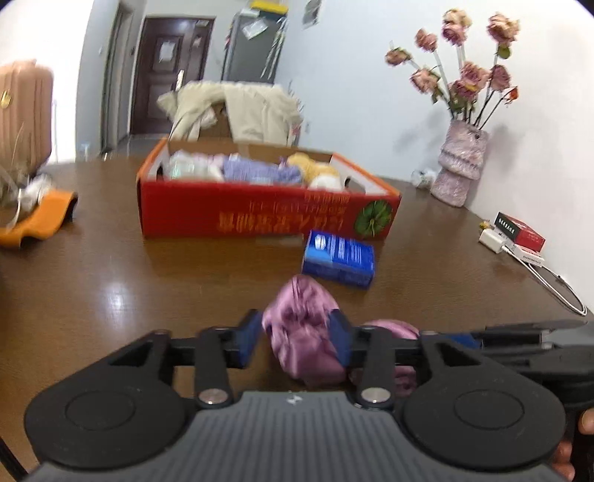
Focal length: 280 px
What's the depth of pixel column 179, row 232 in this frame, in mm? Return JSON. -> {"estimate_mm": 273}
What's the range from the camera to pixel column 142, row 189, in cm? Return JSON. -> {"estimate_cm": 23.3}
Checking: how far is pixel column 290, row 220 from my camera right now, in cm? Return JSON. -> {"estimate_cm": 30.7}
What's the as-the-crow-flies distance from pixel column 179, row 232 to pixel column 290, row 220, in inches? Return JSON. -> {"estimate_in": 4.8}
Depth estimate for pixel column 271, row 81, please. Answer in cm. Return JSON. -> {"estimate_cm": 249.7}
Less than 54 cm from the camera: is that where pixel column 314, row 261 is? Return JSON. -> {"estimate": true}
